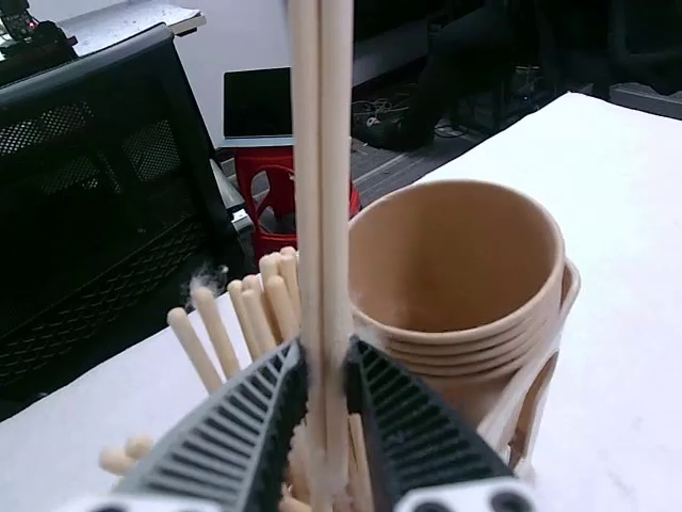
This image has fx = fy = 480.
viewer distance to the dark flat panel at pixel <257, 104>	102.0 cm
nearest to cam (the spot at <175, 246>|the spot at <78, 400>)	the spot at <78, 400>
nearest to cam (the spot at <70, 496>|the spot at <323, 344>)	the spot at <323, 344>
distance the dark flat panel at pixel <257, 104> to the spot at <175, 246>	52.6 cm
